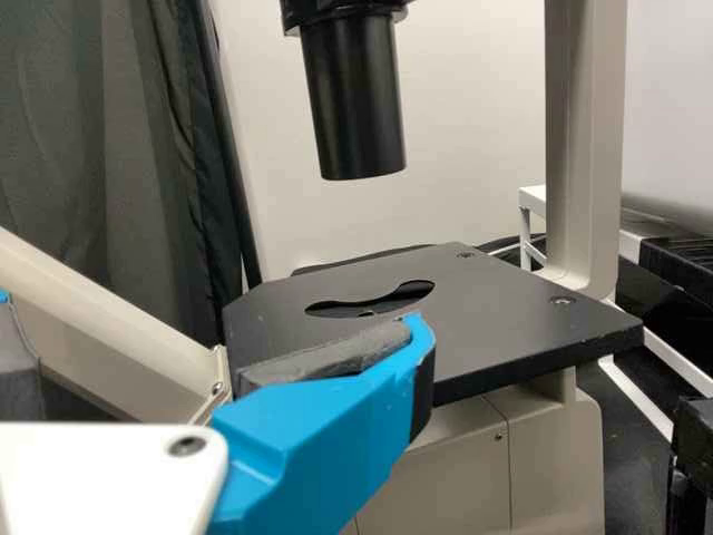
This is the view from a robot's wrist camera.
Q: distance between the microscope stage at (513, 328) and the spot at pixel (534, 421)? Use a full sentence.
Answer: The distance from the microscope stage at (513, 328) to the spot at pixel (534, 421) is 6.5 centimeters.
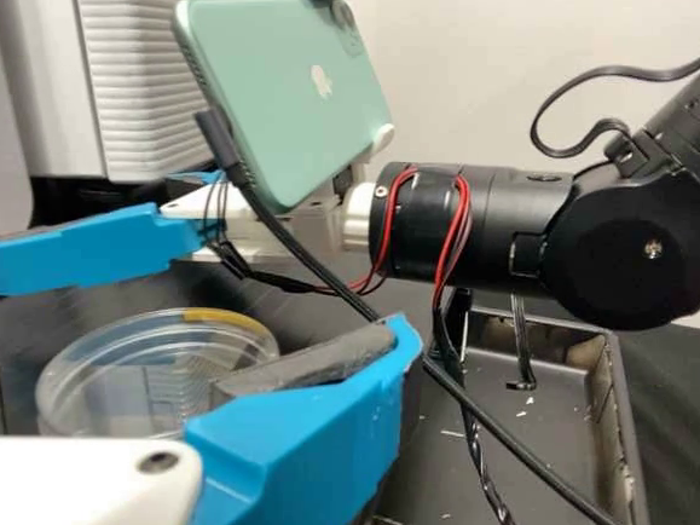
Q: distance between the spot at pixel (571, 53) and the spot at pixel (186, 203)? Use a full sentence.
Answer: The distance from the spot at pixel (571, 53) to the spot at pixel (186, 203) is 43.5 centimeters.
